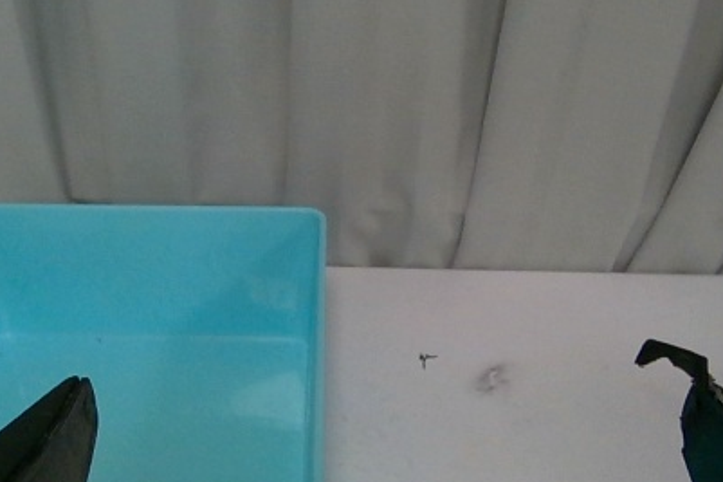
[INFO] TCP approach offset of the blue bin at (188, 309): 33 cm
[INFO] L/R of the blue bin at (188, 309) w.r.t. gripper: Left
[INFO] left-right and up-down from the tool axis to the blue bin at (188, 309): Left: 9 cm and down: 23 cm
